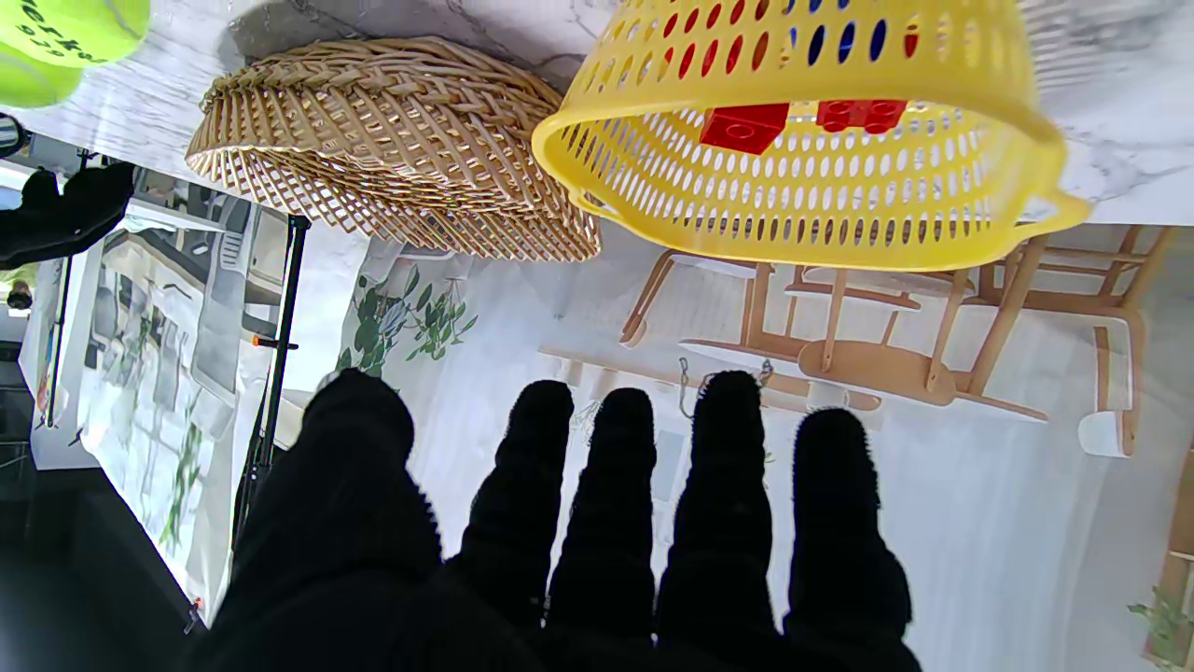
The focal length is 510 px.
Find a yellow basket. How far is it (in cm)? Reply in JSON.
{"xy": [802, 159], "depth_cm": 25.5}
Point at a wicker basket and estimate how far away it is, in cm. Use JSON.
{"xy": [392, 140], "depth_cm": 23.4}
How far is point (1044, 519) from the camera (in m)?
0.561
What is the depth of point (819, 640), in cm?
8.8
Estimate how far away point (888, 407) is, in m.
0.633
